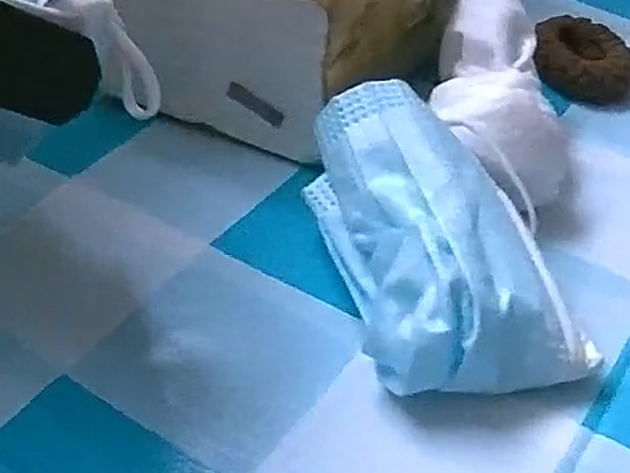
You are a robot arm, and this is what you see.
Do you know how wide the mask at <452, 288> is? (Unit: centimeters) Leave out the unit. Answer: 4.4
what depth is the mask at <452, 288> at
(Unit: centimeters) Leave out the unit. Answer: 17.9
